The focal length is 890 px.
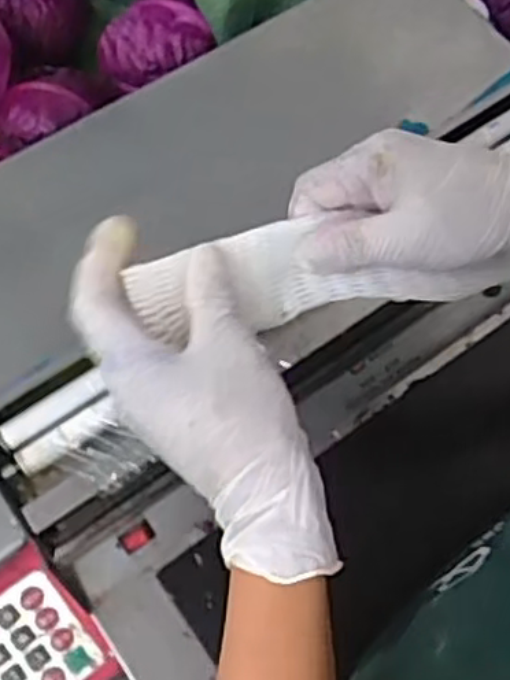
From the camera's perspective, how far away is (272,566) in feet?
1.146

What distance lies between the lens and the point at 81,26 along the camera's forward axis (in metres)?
0.832

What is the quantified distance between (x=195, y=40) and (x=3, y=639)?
1.550 feet

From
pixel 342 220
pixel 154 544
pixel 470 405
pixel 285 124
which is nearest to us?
pixel 342 220

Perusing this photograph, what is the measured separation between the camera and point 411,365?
611 mm

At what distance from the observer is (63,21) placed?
0.815 meters

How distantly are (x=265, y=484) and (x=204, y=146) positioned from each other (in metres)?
0.330

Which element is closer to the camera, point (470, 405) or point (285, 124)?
point (285, 124)

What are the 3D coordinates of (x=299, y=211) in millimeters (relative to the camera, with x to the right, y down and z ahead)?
(22, -63, 430)

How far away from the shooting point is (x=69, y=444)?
55.0 centimetres

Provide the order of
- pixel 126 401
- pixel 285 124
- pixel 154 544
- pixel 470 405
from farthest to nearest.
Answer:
pixel 470 405, pixel 285 124, pixel 154 544, pixel 126 401

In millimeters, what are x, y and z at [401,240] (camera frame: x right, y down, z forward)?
(69, -47, 411)

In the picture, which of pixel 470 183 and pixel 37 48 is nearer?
pixel 470 183

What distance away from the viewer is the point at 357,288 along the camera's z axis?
43.0 cm

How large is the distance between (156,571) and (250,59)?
14.34 inches

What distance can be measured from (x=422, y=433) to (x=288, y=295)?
1.201 feet

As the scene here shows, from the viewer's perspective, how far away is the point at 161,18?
73.1 cm

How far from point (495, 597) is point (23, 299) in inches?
14.39

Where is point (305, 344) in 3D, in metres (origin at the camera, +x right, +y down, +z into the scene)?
(0.032, 0.003, 0.555)

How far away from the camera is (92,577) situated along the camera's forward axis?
566mm

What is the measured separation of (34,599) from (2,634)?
0.091 ft

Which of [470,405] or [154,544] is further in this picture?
[470,405]

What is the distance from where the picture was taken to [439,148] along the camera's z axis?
1.355 ft
